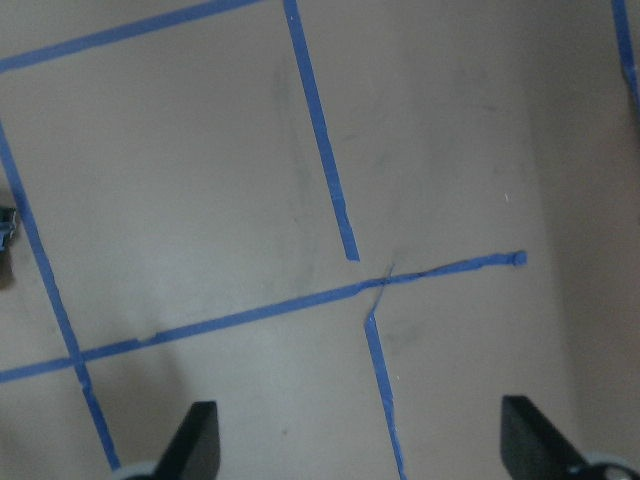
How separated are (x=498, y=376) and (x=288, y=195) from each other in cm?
23.1

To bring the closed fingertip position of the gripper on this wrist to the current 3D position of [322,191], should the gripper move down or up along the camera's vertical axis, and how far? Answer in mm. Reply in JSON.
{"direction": "up", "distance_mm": 97}

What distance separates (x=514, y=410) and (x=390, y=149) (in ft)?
0.834

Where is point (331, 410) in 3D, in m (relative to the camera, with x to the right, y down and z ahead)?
(0.009, 0.143, 0.394)

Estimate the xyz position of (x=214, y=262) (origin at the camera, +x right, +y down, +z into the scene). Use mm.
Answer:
(-86, 17, 373)

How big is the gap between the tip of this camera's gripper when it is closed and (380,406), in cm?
25.0

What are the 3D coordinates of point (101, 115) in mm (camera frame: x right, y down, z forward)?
(-168, -96, 354)

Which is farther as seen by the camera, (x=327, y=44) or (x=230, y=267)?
(x=230, y=267)

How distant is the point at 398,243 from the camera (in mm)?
371

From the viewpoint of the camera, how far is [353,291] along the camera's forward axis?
0.377 metres

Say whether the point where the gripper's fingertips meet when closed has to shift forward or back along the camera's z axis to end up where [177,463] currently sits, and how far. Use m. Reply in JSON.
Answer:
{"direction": "back", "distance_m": 0.050}

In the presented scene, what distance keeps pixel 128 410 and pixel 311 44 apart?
33.3cm

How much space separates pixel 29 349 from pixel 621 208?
1.623ft

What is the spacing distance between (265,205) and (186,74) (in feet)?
0.375

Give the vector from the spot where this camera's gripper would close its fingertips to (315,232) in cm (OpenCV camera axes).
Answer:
(-1.7, -6.5, 20.9)

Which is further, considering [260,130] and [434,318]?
[434,318]

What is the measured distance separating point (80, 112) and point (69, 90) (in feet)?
0.058

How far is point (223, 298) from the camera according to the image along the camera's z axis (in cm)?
37.8

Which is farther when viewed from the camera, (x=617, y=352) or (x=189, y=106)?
(x=617, y=352)

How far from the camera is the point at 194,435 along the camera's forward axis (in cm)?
12.3

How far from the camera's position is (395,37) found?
0.346 meters

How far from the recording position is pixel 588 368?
389mm

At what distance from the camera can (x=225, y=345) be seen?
38.4cm

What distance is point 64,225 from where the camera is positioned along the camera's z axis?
0.367 metres

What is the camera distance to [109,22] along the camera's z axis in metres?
0.343
